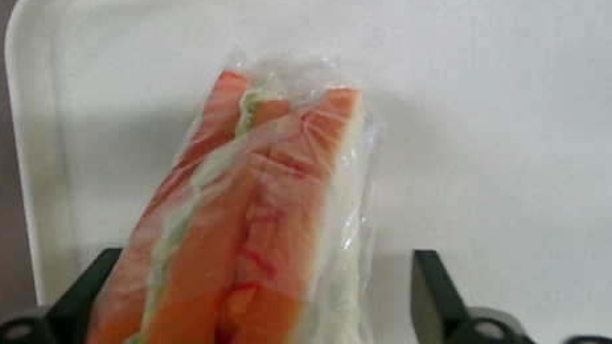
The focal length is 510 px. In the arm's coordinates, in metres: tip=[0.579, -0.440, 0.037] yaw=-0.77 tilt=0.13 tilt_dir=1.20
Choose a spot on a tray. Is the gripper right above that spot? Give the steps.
Tray: at (539, 57)
Spot straight below the gripper: (274, 261)
Error right in the picture ≈ 0.095 m
Error up in the picture ≈ 0.064 m
Picture right, in the arm's axes = (cos(yaw), sin(yaw)) = (cos(-0.77), sin(-0.77)) = (0.718, -0.696)
Picture up, in the arm's axes = (-sin(yaw), cos(yaw)) = (0.696, 0.718)
Move = error right × picture right + error up × picture up = 0.095 × (0.718, -0.696) + 0.064 × (0.696, 0.718) = (0.113, -0.020) m
Goal = tip + move = (0.579, -0.440) + (0.113, -0.020) = (0.692, -0.460) m
Distance to move = √(0.113² + (-0.020)²) = 0.115 m
Lined up (within 0.02 m)? 0.115 ≥ 0.02, so no
